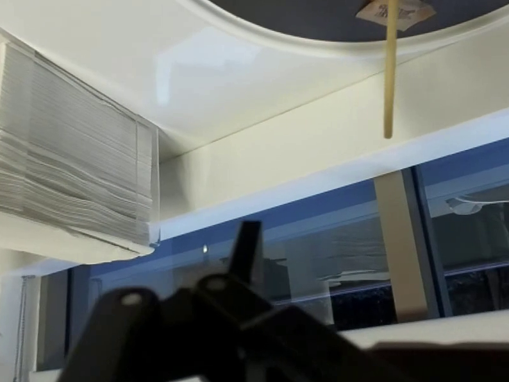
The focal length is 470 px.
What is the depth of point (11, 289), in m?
1.09
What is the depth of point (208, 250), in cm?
104.1
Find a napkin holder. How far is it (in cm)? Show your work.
Position in the image: (72, 148)
Endpoints: (15, 249), (51, 61)
Apparent size = √((51 − 15)² + (249 − 61)²) = 191 px
Real size ≈ 20.6 cm
Distance from the camera = focal length × real size ÷ apparent size = 470 × 20.6 ÷ 191 = 50.7 cm
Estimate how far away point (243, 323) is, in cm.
9.5
